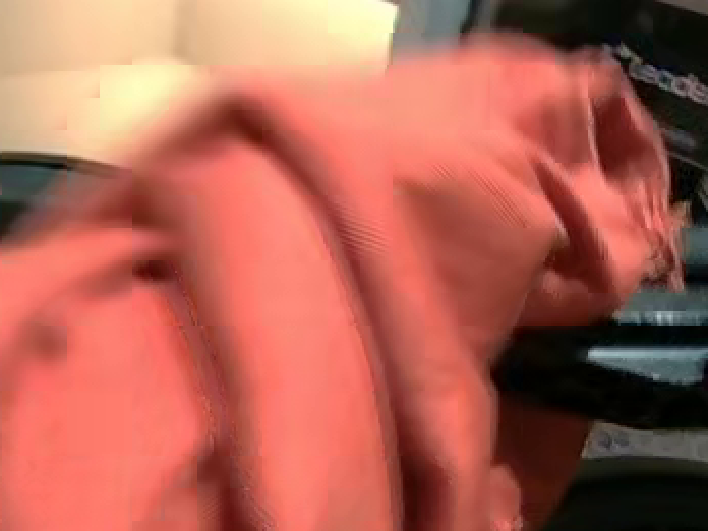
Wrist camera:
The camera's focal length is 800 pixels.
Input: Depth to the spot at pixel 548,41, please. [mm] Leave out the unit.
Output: 361
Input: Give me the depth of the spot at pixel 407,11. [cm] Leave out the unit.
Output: 37.9
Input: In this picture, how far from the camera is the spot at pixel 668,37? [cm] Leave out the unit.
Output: 33.2
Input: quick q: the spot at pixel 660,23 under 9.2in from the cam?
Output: No
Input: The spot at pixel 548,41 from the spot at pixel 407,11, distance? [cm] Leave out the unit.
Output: 6.5
